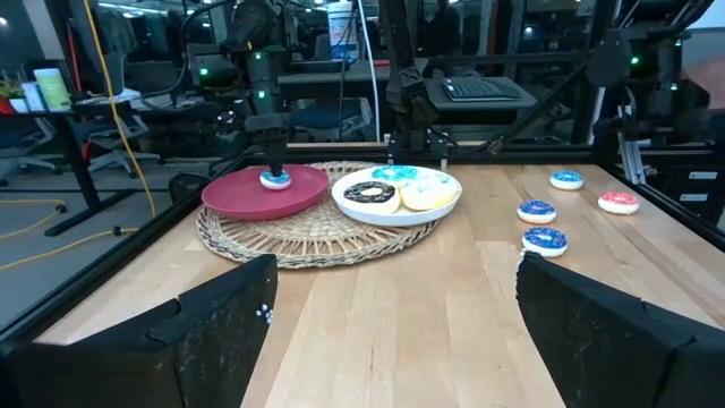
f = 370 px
**Question:** Current distance from fingertips to the white plate located at <403, 219>?
**Answer:** The gap between the jaw tips and the white plate located at <403, 219> is about 37.2 centimetres.

**Question:** The dark chocolate donut located at <354, 194> sideways from the fingers: how far?
**Answer:** The lateral shift required before the jaws line up with the dark chocolate donut located at <354, 194> is 2.8 centimetres left.

**Question:** How far forward is the dark chocolate donut located at <354, 194>, measured from the fingertips along where the gripper points?
**Answer:** Moving straight along its axis, the tool tip reaches the level of the dark chocolate donut located at <354, 194> after 40.6 centimetres.

